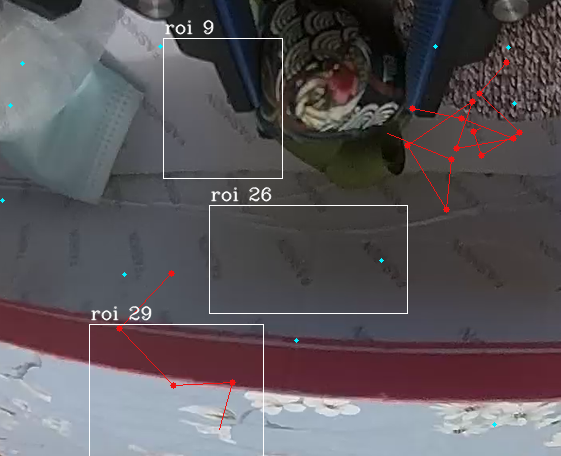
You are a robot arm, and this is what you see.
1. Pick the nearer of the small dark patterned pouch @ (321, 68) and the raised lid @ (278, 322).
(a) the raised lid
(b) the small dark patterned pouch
b
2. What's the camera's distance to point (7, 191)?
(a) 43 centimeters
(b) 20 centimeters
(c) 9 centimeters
b
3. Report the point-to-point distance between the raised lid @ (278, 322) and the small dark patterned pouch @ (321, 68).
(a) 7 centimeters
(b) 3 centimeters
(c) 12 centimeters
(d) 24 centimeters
a
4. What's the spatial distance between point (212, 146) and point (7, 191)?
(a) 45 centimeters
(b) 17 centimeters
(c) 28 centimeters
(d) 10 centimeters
d
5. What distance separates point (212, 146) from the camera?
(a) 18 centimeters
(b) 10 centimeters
a
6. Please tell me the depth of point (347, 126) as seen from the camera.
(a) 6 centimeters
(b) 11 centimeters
b
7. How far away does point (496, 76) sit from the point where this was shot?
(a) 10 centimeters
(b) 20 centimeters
a
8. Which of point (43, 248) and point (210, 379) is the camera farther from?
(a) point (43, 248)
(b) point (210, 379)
a
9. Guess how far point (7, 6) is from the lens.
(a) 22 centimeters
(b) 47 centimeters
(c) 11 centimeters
c
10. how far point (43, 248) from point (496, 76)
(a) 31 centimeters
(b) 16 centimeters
b
